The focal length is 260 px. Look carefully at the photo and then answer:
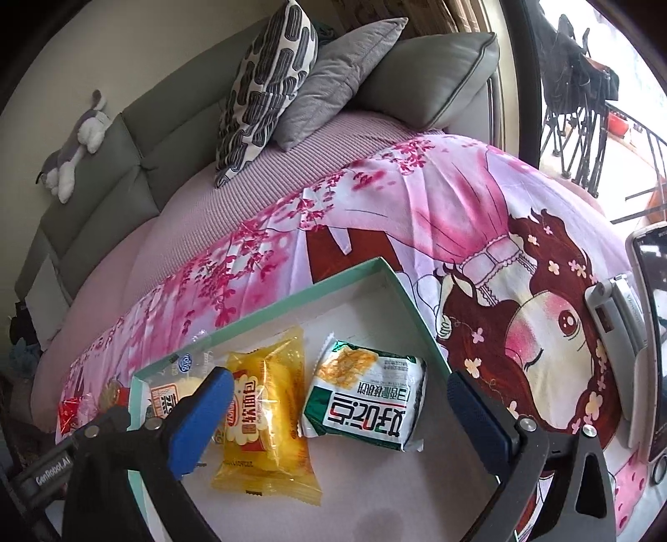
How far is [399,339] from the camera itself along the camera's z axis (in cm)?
17.0

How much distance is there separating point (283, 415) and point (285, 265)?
0.542ft

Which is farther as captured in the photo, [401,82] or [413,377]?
[401,82]

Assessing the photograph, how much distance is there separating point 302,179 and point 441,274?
0.281 meters

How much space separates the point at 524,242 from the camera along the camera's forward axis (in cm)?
17.5

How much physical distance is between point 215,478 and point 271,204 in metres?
0.354

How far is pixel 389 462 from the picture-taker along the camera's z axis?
12.7cm

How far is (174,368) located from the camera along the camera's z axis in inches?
6.43

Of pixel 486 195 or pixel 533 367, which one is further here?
pixel 486 195

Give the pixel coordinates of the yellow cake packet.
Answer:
(267, 412)

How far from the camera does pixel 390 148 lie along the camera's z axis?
0.345m

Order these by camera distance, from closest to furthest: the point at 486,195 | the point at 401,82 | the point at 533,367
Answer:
the point at 533,367, the point at 486,195, the point at 401,82

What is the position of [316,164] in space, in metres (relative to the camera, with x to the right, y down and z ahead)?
(-0.036, -0.213, 0.384)

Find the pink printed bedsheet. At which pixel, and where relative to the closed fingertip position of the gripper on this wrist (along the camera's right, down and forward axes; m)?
[459,199], offset (0.124, -0.134, 0.102)

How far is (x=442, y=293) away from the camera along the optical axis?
0.604 ft

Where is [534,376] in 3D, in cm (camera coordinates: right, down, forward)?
(12.4, 5.2, 12.1)

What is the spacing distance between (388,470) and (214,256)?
33.7 centimetres

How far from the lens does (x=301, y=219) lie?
30.6cm

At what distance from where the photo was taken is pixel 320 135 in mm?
437
